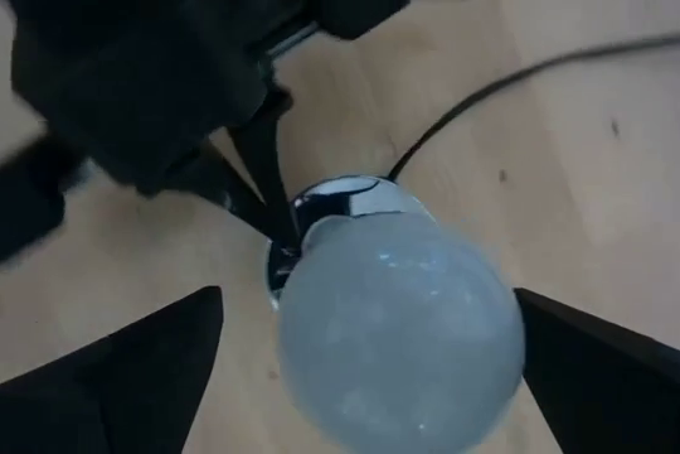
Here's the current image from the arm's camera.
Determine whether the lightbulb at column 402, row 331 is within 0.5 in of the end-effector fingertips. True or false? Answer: false
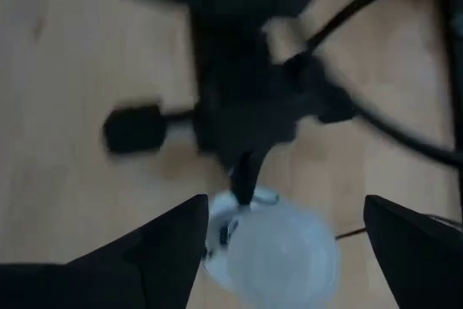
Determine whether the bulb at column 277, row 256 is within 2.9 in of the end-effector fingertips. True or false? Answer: true
